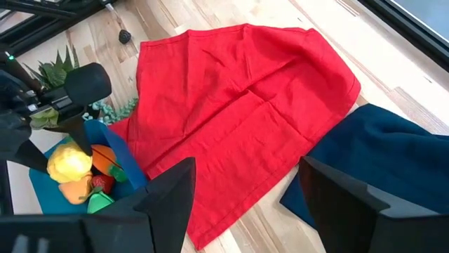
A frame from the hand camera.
Input: From the camera's view, is it false that the small red fruit at (103, 181) is to the right of the gripper? Return JSON.
Output: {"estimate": "yes"}
Input: Suppose the navy cloth at (377, 147) moved straight down the image without any sideways drift. Would it end up in the right half of the frame? Return JSON.
Output: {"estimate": "yes"}
